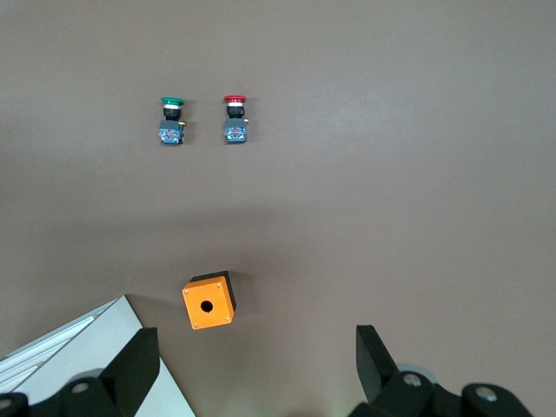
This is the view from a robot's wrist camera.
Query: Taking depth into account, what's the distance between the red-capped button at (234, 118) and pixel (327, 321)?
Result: approx. 0.416 meters
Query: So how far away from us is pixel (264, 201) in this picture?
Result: approx. 0.618 meters
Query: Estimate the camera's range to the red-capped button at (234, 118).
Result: approx. 0.573 meters
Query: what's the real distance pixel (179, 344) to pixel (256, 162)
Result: approx. 0.393 meters
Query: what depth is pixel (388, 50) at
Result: approx. 0.568 meters
